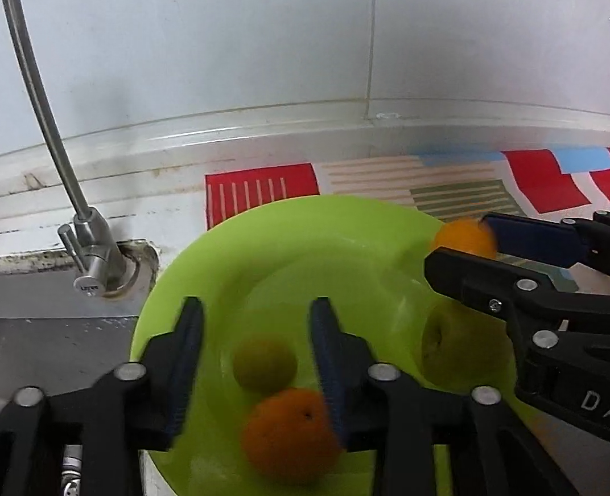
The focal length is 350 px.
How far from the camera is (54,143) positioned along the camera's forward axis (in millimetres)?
149

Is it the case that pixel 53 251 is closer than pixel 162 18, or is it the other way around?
pixel 162 18

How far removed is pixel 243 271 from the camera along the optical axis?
0.682 ft

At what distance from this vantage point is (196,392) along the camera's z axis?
153 mm

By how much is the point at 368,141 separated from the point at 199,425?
25.0cm

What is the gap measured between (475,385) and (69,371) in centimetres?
23.7

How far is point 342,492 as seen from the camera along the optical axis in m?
0.125

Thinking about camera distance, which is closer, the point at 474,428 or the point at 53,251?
the point at 474,428

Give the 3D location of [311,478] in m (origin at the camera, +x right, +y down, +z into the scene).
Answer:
(0.006, 0.092, 0.118)

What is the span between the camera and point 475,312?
0.143 m

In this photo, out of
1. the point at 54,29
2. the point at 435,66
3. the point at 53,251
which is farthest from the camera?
the point at 435,66

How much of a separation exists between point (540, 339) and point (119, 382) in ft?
0.335

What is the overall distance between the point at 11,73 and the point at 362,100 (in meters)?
0.300

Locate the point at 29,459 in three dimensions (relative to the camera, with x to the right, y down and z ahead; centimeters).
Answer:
(-4.9, 4.2, 4.1)

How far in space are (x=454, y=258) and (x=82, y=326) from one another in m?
0.232

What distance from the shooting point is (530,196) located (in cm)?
28.8

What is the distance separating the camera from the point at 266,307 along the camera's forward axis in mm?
198

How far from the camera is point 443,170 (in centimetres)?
29.7

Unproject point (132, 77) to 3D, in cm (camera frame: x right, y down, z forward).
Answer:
(-12.9, -12.9, 21.9)

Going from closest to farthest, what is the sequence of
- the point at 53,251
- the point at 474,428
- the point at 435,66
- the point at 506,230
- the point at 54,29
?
the point at 474,428
the point at 506,230
the point at 54,29
the point at 53,251
the point at 435,66

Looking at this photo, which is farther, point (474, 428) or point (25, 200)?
point (25, 200)

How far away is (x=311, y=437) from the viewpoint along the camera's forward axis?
119 mm

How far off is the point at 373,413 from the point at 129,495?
5.4 cm
